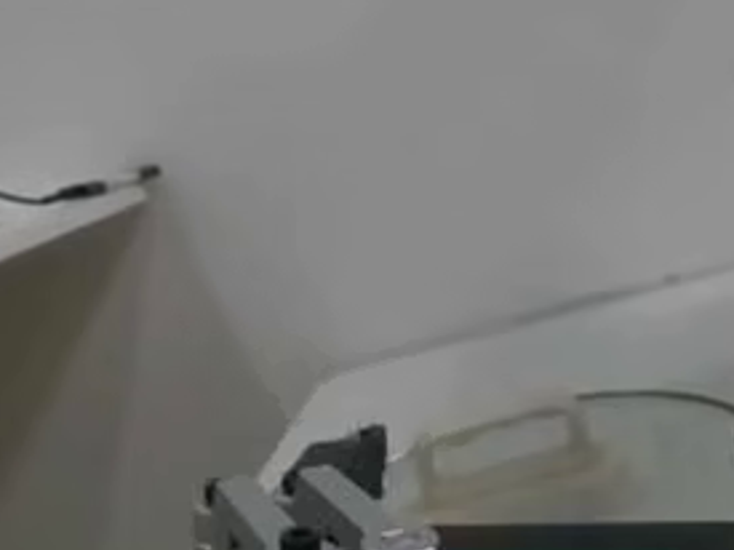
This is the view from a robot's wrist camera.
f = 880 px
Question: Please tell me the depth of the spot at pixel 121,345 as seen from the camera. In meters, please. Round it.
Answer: 0.85 m

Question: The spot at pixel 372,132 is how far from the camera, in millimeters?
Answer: 745 mm

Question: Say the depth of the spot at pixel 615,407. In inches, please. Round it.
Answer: 21 in

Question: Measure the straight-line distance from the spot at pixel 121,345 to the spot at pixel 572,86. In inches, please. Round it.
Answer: 18 in

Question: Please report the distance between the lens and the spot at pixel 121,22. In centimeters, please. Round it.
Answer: 77 cm

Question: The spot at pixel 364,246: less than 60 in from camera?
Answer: Yes

